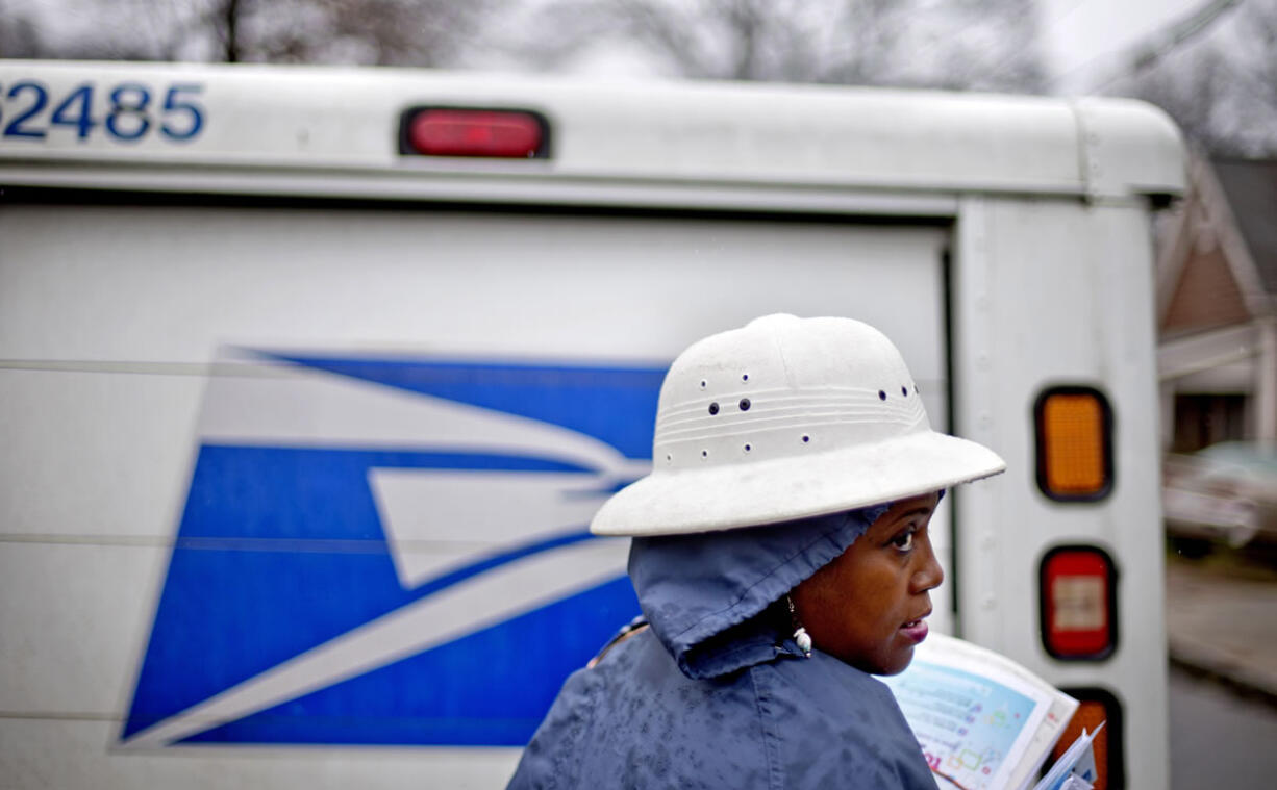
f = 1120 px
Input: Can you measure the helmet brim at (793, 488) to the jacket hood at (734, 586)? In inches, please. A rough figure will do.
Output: Approximately 4 inches.
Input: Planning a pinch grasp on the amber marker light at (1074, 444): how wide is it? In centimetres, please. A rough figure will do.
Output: Approximately 9 centimetres.
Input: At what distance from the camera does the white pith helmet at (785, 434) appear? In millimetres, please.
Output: Approximately 925 millimetres.
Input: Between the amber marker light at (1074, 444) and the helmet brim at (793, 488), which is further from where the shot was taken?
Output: The amber marker light.
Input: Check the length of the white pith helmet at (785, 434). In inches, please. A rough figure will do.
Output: Approximately 13 inches.
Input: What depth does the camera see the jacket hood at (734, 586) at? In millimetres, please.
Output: Approximately 880 millimetres.
